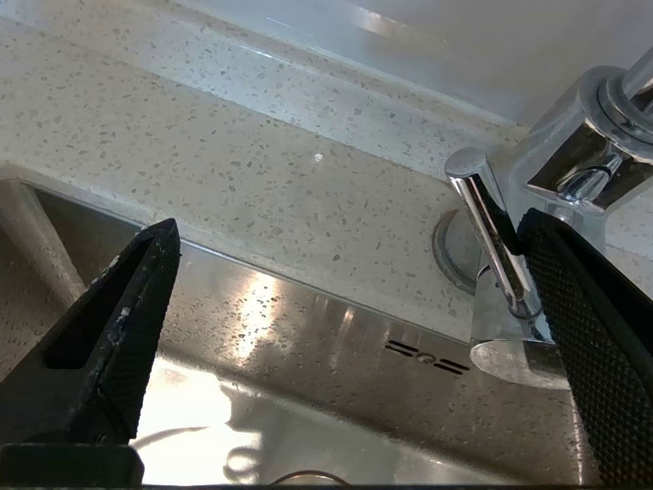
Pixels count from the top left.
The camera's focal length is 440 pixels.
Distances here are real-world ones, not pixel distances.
line length the spot at pixel column 576, row 309 to the spot at pixel column 615, row 447 ... 2.6 cm
d_depth(the spot at pixel column 244, row 437, the spot at pixel column 576, row 309) ... 29.1 cm
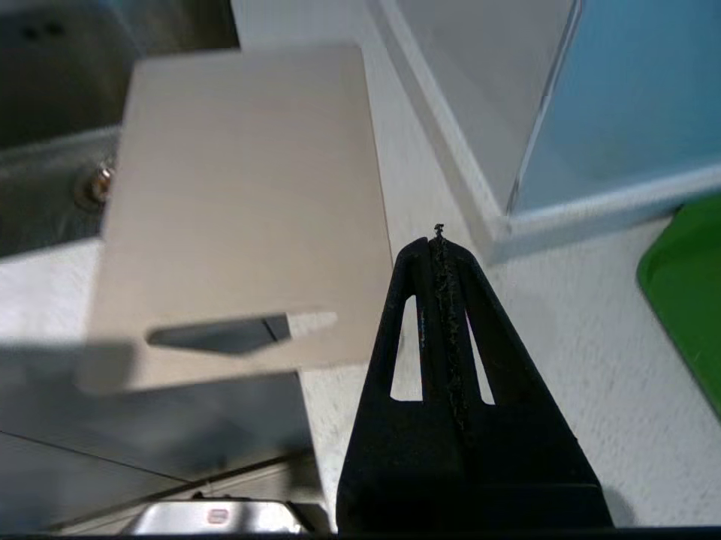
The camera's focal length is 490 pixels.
line length the spot at pixel column 637, row 314 to the spot at pixel column 132, row 219 ... 44.7 cm
d_depth(the spot at pixel column 215, row 44, the spot at pixel column 39, row 279) ... 31.2 cm
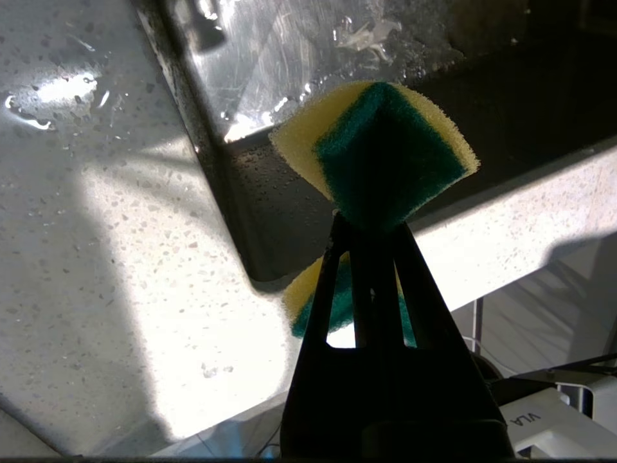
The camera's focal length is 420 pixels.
line length the spot at pixel column 17, row 85 to the spot at pixel column 30, row 261 ... 8.2 cm
d_depth(the spot at pixel column 30, row 261, the spot at pixel column 22, row 45) ... 4.3 cm
